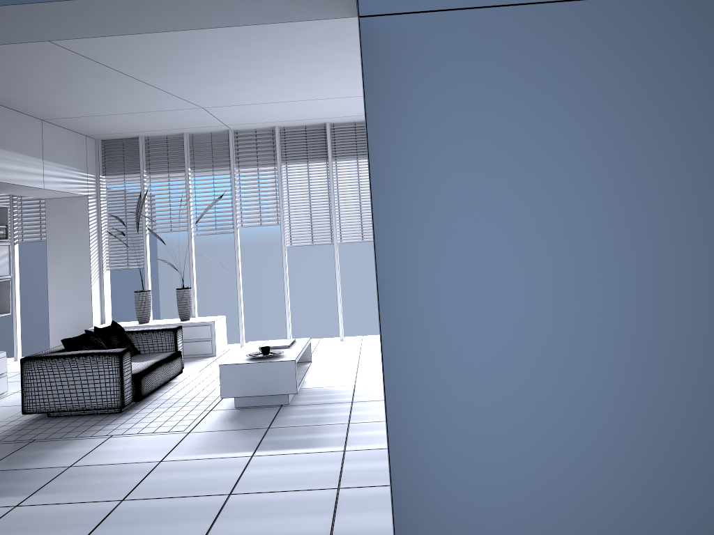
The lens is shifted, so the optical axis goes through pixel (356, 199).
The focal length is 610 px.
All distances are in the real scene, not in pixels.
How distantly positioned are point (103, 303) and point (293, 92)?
4244 millimetres

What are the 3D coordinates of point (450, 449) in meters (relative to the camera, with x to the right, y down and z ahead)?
(0.35, 0.93, 2.28)

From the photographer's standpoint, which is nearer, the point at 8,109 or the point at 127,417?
the point at 127,417

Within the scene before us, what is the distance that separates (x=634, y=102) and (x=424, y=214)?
908 millimetres

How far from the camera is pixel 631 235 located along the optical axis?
2311mm

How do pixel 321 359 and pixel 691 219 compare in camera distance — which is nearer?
pixel 691 219

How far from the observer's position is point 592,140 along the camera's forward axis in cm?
234

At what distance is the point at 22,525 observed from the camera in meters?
3.18

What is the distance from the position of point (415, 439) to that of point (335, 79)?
4.70 meters

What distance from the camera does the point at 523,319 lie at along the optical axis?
2.30 meters

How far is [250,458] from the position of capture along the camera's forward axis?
13.0ft

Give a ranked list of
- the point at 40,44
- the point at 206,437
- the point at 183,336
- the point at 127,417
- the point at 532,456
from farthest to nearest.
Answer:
the point at 183,336 > the point at 127,417 > the point at 40,44 > the point at 206,437 > the point at 532,456

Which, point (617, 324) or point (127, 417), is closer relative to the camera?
point (617, 324)

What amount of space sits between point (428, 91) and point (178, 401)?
438 cm

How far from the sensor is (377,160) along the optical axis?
93.0 inches

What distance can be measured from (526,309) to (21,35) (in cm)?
219

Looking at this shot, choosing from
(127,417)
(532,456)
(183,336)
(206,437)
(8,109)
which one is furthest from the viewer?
(183,336)

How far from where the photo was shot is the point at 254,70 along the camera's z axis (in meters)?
5.90

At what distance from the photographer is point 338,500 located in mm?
3225

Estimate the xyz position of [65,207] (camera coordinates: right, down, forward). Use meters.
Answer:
(-3.99, 0.12, 8.42)

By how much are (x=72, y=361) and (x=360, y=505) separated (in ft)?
10.6

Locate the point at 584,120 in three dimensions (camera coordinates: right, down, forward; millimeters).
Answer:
(869, -302, 2346)

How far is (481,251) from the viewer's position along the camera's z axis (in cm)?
233
